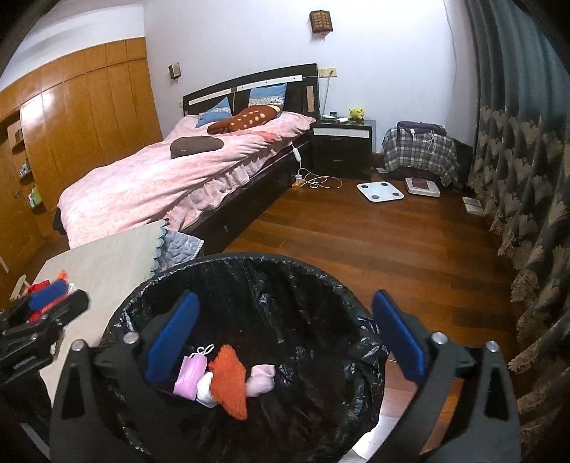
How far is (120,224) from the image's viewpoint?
0.645m

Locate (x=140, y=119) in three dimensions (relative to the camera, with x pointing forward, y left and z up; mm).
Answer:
(2561, 2326, 1817)

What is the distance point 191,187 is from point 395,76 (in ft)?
5.938

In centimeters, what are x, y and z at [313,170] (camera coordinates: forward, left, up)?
(184.7, -24.3, 54.8)

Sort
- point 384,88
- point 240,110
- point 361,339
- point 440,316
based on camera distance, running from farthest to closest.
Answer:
point 240,110, point 384,88, point 440,316, point 361,339

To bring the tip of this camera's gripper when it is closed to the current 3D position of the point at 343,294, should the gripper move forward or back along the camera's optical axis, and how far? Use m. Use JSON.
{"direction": "forward", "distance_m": 0.123}

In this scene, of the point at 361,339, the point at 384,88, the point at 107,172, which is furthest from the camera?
the point at 384,88

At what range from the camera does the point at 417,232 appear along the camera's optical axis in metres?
1.088

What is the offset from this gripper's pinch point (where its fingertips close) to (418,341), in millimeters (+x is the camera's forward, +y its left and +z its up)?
(-62, -51, -6)

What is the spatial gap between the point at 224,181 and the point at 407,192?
128.9cm

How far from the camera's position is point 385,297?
3.88 inches

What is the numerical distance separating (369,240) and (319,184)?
76.5cm

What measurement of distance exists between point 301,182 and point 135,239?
1432 millimetres

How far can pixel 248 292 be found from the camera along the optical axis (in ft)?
1.095

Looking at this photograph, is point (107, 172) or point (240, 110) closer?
point (107, 172)

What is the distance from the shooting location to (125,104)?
2217 mm

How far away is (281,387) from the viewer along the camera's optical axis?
0.280 meters

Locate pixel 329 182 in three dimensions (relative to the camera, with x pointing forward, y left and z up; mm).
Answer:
(1720, -356, 417)

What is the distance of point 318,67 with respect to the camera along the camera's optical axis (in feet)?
5.146

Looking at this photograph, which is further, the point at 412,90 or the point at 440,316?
the point at 412,90

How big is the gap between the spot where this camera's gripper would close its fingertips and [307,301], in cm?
18.5

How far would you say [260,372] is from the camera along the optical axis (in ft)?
0.988

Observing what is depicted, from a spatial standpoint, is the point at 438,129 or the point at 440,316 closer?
the point at 440,316

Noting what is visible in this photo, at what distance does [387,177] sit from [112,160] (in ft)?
11.700

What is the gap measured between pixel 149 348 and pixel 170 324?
0.018m

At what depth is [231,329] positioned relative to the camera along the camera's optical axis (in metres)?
0.334

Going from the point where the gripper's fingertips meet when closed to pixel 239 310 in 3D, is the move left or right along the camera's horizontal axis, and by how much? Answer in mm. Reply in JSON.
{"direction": "left", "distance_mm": 77}
